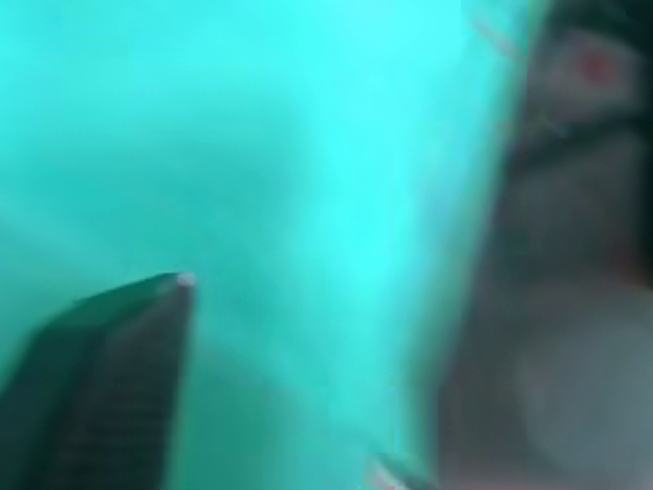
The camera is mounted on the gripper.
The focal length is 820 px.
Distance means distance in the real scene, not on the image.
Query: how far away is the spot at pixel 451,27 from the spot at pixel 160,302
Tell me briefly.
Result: Approximately 8.5 cm.
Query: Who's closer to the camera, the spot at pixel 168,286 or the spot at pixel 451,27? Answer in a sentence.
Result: The spot at pixel 168,286 is nearer.
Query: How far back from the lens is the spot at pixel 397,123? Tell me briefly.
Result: Roughly 13.6 cm.
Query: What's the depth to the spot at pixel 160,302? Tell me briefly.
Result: 9.0 cm.
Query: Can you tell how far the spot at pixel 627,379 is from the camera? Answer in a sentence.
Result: The depth is 29.1 cm.
